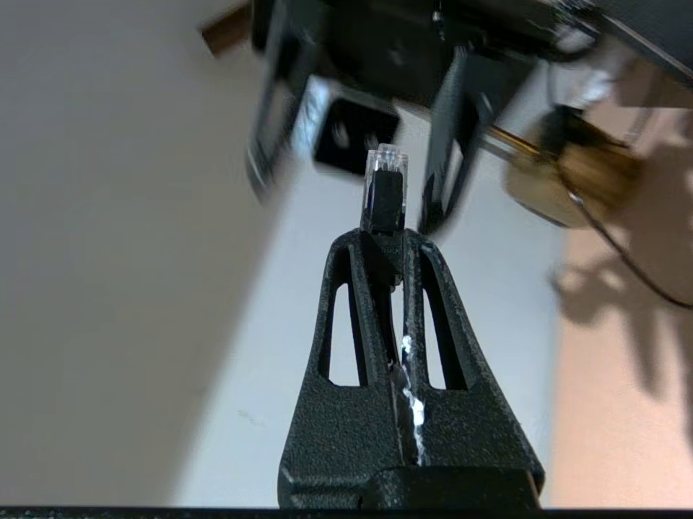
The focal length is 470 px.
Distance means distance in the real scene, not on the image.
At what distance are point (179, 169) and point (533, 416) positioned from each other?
1.598 feet

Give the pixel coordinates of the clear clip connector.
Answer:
(385, 163)

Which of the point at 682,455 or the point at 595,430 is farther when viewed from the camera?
the point at 595,430

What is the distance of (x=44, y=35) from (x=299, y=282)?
0.39 metres

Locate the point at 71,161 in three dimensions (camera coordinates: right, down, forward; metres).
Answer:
(-0.276, -0.099, 0.460)

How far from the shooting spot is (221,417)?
0.42m

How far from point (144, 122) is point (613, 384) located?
0.58 m

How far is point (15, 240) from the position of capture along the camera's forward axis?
416 mm

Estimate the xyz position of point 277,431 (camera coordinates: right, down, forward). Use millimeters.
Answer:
(-66, 163, 438)

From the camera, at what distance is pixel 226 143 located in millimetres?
530

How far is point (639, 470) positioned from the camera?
1.418 feet

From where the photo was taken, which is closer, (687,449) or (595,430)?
(687,449)

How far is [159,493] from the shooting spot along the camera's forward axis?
1.267 feet

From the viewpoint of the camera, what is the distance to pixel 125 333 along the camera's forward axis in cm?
42.2

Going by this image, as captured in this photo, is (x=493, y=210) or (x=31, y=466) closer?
(x=31, y=466)

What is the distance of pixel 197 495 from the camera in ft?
1.30

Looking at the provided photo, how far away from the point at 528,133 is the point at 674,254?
25.0 cm

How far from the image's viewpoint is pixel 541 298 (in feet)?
1.99
